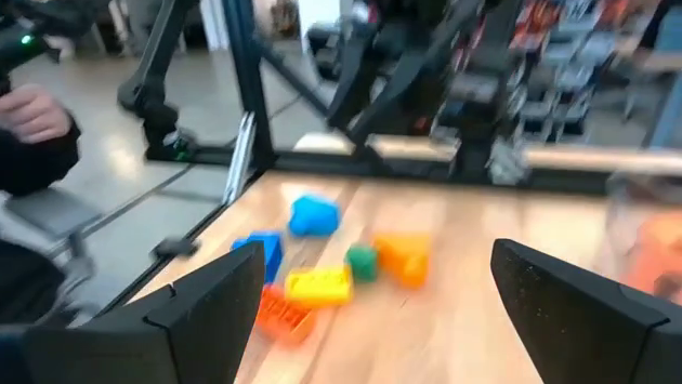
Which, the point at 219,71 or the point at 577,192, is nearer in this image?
the point at 577,192

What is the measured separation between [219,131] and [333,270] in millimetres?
2926

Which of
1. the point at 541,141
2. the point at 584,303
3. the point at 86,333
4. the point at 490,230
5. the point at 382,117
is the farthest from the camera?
the point at 541,141

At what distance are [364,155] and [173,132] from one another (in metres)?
0.412

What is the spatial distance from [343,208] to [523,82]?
1803 millimetres

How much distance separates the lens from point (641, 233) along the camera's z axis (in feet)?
0.892

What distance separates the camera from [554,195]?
1.667ft

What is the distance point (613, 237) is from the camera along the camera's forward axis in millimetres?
330

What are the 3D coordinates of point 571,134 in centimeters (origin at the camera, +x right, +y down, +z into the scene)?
(126.9, -31.6, 189.8)

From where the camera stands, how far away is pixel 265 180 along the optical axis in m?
0.620

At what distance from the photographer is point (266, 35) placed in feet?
1.759

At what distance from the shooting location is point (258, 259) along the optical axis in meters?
0.099

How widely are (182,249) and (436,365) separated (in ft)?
1.089

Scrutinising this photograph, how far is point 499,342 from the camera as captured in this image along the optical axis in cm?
30.6

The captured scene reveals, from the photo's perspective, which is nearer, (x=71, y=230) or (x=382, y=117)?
(x=382, y=117)

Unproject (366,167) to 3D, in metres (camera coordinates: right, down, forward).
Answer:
(0.044, -0.042, 0.596)

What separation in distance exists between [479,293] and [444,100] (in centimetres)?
20.5

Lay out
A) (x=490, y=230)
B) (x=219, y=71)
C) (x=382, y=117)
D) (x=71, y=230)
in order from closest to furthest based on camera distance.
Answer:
(x=382, y=117) < (x=490, y=230) < (x=71, y=230) < (x=219, y=71)

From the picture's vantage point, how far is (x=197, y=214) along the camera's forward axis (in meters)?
2.111

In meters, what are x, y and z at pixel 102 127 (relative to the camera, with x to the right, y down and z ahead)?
(-2.370, -0.645, 3.457)

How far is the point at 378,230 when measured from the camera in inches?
18.31

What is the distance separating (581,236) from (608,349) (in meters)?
0.437

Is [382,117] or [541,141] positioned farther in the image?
[541,141]
